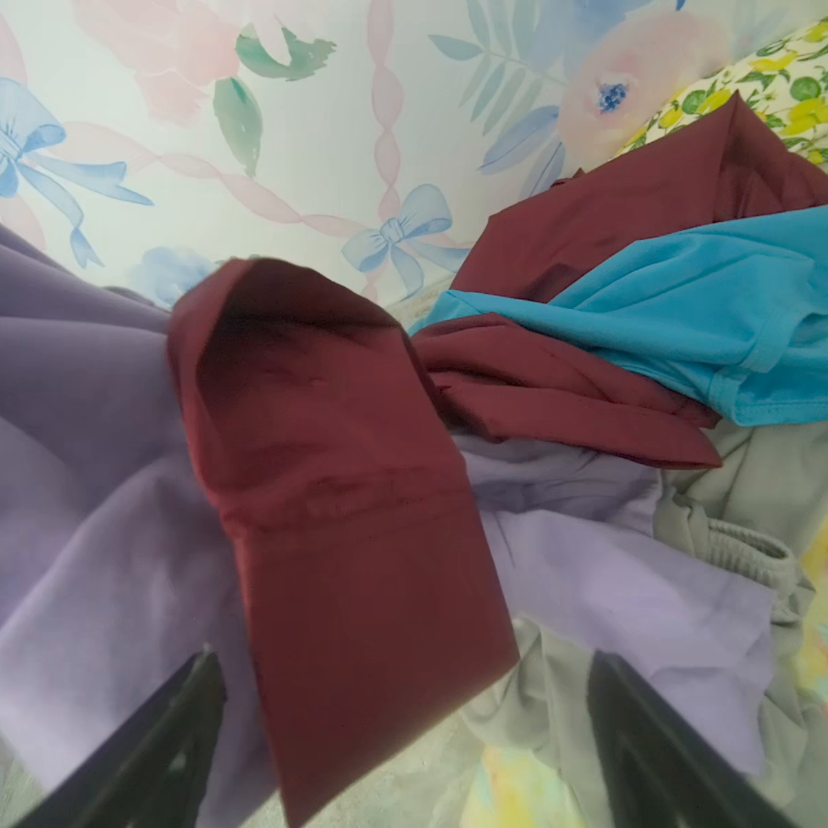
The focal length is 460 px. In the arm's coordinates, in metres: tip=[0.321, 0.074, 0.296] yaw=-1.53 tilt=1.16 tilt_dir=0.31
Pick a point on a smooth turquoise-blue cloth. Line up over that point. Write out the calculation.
Smooth turquoise-blue cloth: pixel (773, 314)
Spot straight below the gripper: (633, 735)
Error right in the image ≈ 0.141 m
Error up in the image ≈ 0.179 m
Image right, in the arm's axes = (cos(yaw), sin(yaw)) = (cos(-1.53), sin(-1.53)) = (0.041, -0.999)
Image up, in the arm's axes = (-sin(yaw), cos(yaw)) = (0.999, 0.041)
Move = error right * image right + error up * image up = 0.141 * (0.041, -0.999) + 0.179 * (0.999, 0.041) = (0.185, -0.134) m
Target = tip + move = (0.321, 0.074) + (0.185, -0.134) = (0.506, -0.060) m
Length of the move = sqrt(0.185^2 + (-0.134)^2) = 0.228 m
Lined up before moving (within 0.02 m)? 0.228 >= 0.02, so no
